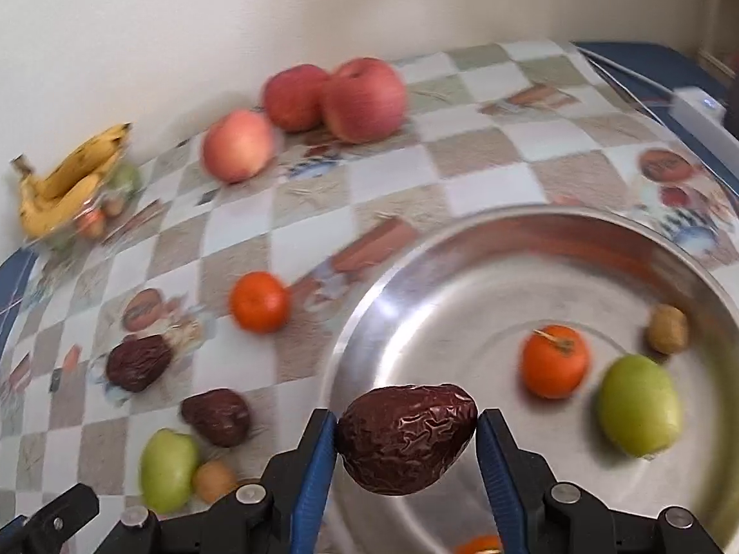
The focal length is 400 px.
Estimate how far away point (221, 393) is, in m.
0.202
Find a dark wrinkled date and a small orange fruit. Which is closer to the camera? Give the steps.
Dark wrinkled date: at (399, 438), depth ≈ 10.8 cm
Small orange fruit: at (259, 301), depth ≈ 22.4 cm
Depths: 10.8 < 22.4
Closer: dark wrinkled date
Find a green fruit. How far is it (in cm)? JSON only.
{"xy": [638, 403], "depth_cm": 14.8}
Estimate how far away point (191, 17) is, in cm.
30.4
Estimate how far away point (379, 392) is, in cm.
12.0
